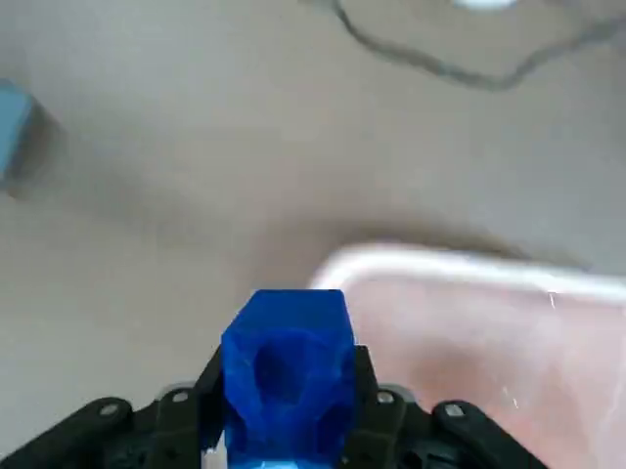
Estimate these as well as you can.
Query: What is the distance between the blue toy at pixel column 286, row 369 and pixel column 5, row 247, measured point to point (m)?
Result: About 0.433 metres apart.
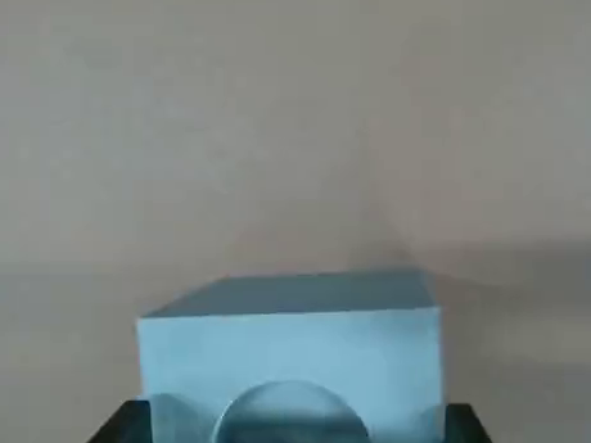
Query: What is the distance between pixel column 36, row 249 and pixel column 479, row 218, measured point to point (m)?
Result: About 0.204 metres apart.
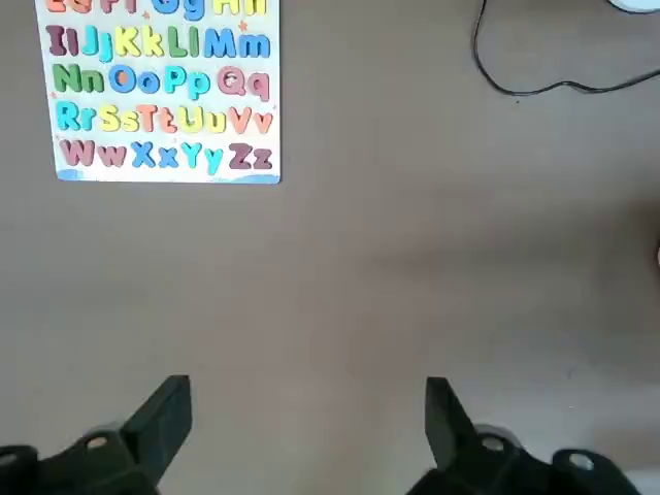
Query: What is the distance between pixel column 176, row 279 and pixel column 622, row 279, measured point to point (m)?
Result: About 0.624 metres apart.
